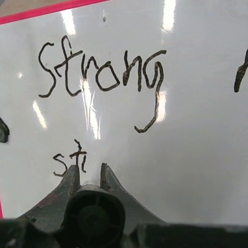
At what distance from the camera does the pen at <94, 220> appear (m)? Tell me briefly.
About 0.074 m.
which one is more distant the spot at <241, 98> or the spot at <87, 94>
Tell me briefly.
The spot at <87, 94>, by depth.
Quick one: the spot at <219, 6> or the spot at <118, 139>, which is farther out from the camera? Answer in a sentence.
The spot at <118, 139> is further away.
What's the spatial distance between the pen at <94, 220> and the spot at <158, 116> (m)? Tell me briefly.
About 0.114 m.
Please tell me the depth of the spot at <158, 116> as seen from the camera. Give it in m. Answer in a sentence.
That's 0.178 m.
